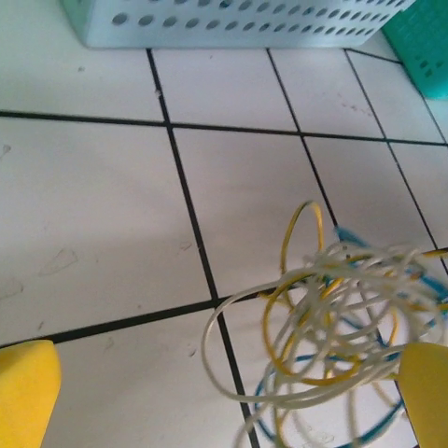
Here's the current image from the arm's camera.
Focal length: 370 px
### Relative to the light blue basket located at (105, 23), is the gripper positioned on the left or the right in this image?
right

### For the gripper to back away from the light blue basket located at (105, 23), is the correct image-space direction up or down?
down

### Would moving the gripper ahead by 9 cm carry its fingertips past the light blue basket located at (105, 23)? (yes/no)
no

